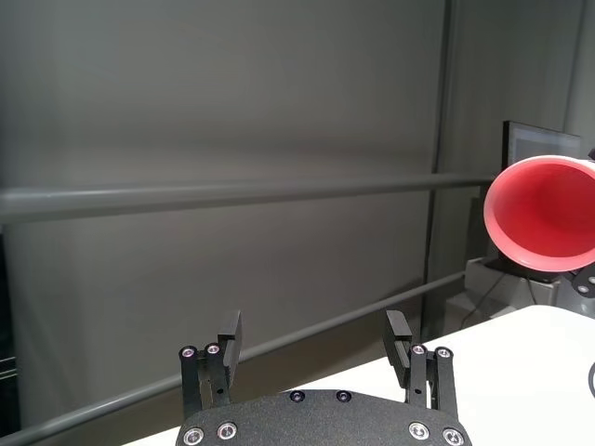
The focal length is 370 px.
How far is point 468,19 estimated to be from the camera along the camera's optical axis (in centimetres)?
140.9

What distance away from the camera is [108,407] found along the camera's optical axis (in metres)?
0.60

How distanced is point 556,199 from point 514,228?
1.44 inches

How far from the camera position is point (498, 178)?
223 mm

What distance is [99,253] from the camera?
0.73 m

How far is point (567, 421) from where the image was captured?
42.8 cm

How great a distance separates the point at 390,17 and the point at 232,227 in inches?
32.84

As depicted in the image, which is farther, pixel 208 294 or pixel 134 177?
pixel 208 294

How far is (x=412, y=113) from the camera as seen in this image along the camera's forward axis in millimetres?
1299

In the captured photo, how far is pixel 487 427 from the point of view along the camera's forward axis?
41.5 cm

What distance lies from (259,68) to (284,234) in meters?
0.44

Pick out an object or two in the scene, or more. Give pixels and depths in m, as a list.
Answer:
- dark monitor (535, 139): 1.112 m

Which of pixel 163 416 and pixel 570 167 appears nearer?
pixel 570 167

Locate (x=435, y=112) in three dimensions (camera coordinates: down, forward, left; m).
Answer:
(-0.418, 1.384, -0.538)

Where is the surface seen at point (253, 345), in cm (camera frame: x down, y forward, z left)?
(34.5, 102.1, 11.5)

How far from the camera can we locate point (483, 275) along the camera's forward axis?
1.29m

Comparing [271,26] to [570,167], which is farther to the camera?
[271,26]

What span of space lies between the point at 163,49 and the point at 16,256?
19.25 inches
